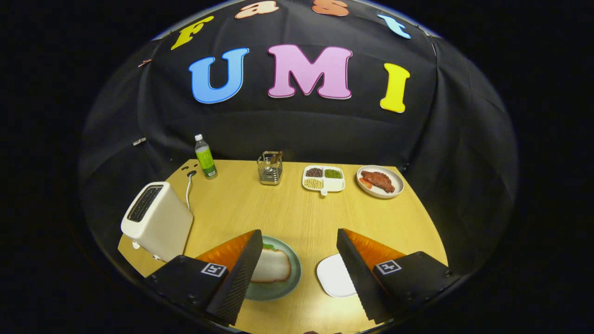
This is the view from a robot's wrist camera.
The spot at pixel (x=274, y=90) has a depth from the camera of 0.563 m.
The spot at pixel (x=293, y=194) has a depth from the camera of 0.529 m.
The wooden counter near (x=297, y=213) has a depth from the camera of 0.449 m.
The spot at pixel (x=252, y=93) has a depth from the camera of 0.567 m.
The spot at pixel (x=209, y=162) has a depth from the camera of 0.565 m.
